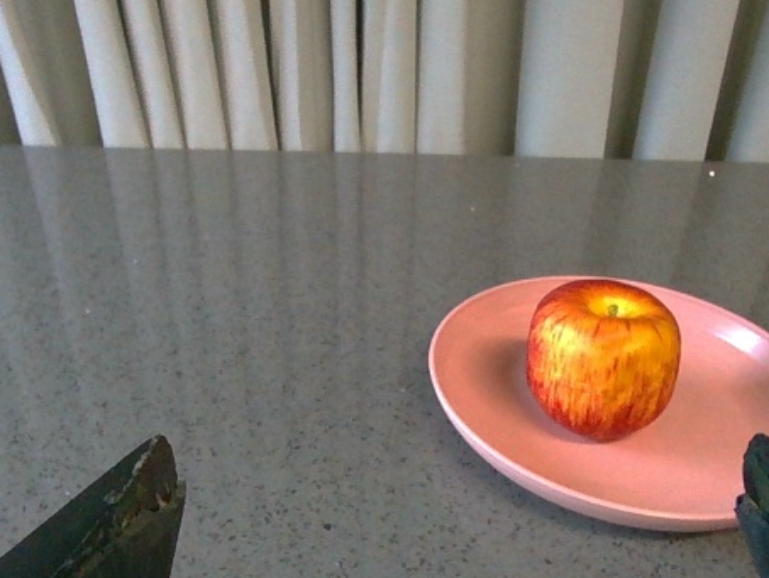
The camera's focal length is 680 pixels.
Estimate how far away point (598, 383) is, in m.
0.294
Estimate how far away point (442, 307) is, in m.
0.449
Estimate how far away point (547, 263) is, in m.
0.514
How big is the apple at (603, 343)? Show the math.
Actual size ≈ 7.5 cm
Edge pixels: (603, 280), (603, 439)
Size in pixels = 439 − 280 = 159 px
